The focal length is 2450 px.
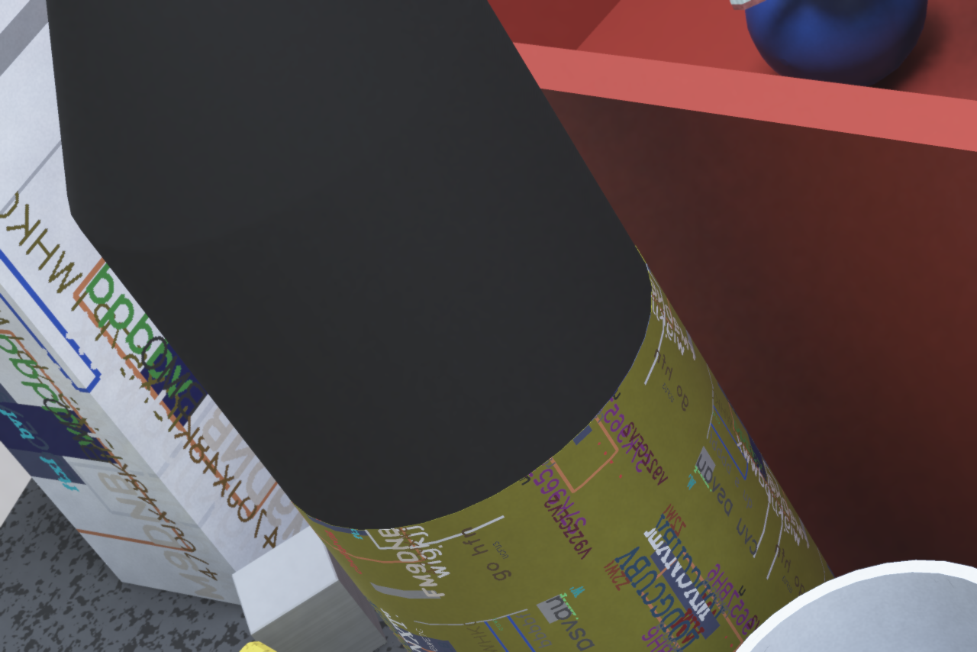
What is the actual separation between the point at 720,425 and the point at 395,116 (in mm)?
116

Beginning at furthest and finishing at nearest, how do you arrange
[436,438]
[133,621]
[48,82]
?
[133,621] > [48,82] > [436,438]

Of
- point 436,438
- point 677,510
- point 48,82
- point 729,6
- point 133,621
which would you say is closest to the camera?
point 436,438

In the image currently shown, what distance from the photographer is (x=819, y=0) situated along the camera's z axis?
74.0 cm

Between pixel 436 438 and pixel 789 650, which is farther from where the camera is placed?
pixel 789 650

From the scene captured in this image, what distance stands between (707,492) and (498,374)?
0.211 ft

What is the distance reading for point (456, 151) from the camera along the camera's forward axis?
1.434 feet

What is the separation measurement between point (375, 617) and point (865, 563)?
0.518ft

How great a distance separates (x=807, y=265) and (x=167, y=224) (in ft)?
0.499

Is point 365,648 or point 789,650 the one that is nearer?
point 789,650

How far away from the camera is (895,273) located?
1.639 ft

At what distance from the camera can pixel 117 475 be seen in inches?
28.18

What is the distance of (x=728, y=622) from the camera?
0.506m

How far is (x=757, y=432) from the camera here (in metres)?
0.597

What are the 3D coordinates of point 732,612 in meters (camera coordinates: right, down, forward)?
(0.050, 0.059, 0.507)

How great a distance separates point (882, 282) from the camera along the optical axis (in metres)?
0.506

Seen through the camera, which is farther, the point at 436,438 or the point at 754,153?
the point at 754,153

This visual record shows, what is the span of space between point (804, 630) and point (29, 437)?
31.0 centimetres

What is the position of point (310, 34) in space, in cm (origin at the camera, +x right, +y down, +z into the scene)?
(-3.1, -5.0, 42.4)

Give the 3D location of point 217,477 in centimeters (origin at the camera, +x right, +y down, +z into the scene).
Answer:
(-7.9, 4.4, 71.8)

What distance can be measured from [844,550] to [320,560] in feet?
0.515

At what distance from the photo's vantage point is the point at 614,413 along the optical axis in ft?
1.556

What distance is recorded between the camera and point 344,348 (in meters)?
0.445
